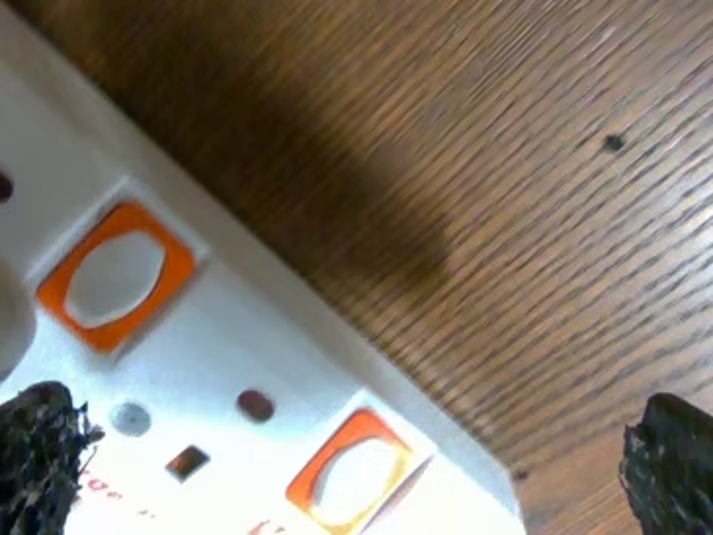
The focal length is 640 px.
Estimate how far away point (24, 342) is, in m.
0.087
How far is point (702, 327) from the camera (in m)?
0.133
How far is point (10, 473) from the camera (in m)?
0.077
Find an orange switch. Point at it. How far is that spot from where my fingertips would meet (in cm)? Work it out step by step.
Where the fingertips would meet: at (360, 420), depth ≈ 9.5 cm
Orange switch: at (125, 268), depth ≈ 10.1 cm
Forward = object depth − fingertip depth = 10.1 − 9.5 = 0.6 cm
Right of the fingertips ≈ -3.7 cm
Down from the fingertips ≈ -2.2 cm
Distance = √(forward² + right² + down²) = √(0.6² + (-3.7)² + (-2.2)²) = 4.3 cm
